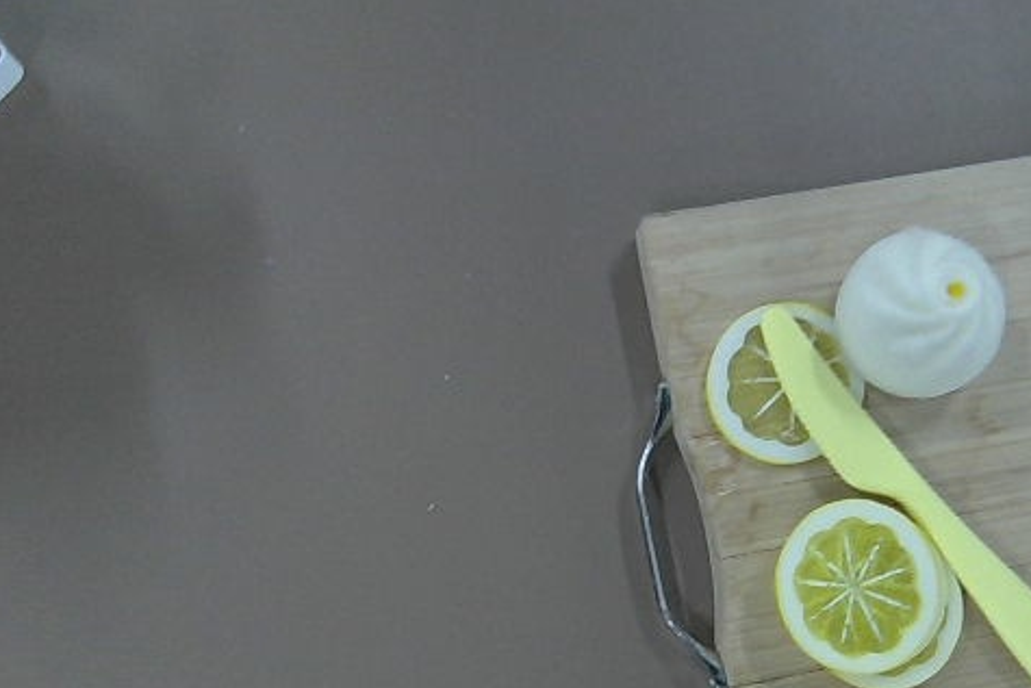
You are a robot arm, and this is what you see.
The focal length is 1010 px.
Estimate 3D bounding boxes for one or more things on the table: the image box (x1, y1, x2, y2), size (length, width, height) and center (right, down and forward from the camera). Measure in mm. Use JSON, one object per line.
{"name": "white plastic object", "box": [836, 226, 1005, 397], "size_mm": [56, 52, 53], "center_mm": [139, -6, 359]}

